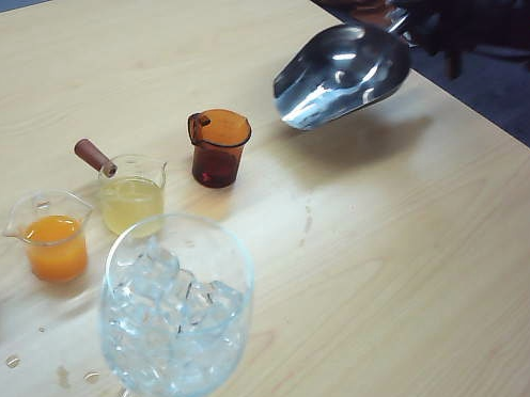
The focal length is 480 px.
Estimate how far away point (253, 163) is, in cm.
55.1
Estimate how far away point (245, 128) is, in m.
0.491
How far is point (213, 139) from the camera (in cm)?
49.0
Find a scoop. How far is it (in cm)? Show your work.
Position in the image: (351, 66)
Opposite edges: (275, 97), (405, 43)
Size in the image = sqrt((405 - 275)^2 + (97 - 43)^2) = 141 px
Actual size: about 16.2 cm
Distance = focal length * actual size / size in the image = 480 * 16.2 / 141 = 55.1 cm
